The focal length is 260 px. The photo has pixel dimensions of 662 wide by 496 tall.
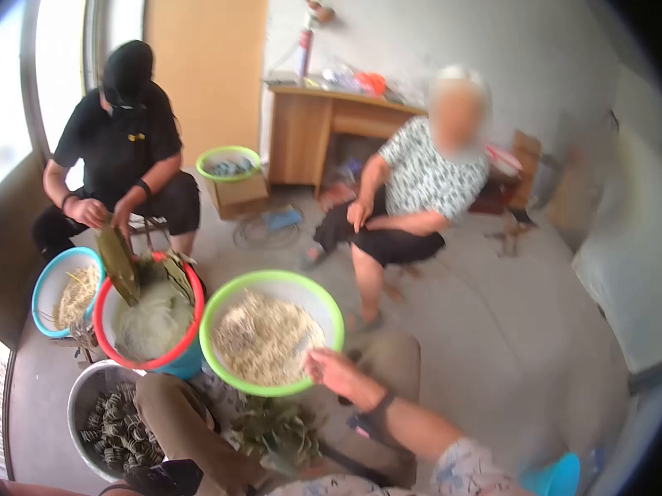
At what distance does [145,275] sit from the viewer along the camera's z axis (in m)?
0.651

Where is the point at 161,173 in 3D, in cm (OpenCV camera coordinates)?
(-57.3, -26.1, 70.0)

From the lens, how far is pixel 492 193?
223.9 cm

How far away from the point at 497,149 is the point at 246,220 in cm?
178.5

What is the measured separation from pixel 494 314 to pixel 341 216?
1.139 meters

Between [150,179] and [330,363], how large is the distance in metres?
0.788

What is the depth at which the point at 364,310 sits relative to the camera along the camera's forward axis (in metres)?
0.968

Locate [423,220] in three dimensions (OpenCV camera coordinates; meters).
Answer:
(0.322, -0.098, 0.845)

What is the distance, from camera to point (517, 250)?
1716 mm

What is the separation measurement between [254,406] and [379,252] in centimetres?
71.5

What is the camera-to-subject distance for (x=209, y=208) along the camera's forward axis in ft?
4.174

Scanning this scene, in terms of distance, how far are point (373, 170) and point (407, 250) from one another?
0.321 metres

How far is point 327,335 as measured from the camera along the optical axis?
693mm

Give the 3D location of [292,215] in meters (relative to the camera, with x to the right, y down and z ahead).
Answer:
(-0.224, -0.194, 1.491)

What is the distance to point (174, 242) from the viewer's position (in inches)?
34.32

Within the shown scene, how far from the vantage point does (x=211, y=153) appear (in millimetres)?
1380

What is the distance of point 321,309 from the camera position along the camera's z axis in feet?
2.295

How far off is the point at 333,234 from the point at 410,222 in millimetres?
294
